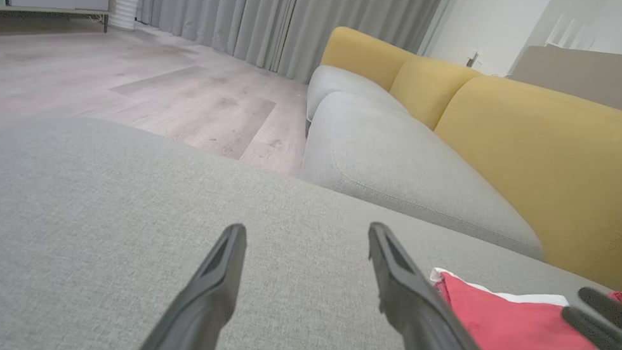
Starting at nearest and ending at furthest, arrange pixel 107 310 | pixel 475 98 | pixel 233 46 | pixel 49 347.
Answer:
pixel 49 347
pixel 107 310
pixel 475 98
pixel 233 46

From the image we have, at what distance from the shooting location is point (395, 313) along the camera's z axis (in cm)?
8.0

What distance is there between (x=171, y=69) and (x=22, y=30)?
2.852 feet

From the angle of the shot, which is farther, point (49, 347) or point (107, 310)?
point (107, 310)

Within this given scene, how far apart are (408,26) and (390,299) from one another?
3.889m

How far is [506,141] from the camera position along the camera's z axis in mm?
1076

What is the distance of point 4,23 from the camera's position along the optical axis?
187.7cm

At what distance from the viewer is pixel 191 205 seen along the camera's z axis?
0.302 meters

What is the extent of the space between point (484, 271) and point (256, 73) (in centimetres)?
311.6

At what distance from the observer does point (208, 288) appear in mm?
74

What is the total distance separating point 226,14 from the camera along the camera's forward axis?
346.1 centimetres

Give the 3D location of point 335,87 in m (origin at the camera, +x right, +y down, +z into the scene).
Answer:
(0.133, -0.478, 1.768)

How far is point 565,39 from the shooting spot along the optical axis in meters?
1.628

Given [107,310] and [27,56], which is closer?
[107,310]

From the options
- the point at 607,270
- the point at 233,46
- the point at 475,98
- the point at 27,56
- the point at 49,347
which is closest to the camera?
the point at 49,347

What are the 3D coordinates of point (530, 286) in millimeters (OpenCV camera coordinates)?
(283, 144, 385)

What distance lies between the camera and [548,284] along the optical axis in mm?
420

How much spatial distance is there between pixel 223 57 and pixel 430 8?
221.6cm

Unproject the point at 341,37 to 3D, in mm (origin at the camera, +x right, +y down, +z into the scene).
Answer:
(262, -1170, 2789)

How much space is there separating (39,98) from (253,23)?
8.766 feet

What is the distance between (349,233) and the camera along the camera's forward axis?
13.79 inches

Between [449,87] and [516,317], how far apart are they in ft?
5.395

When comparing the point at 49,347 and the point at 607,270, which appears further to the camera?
the point at 607,270
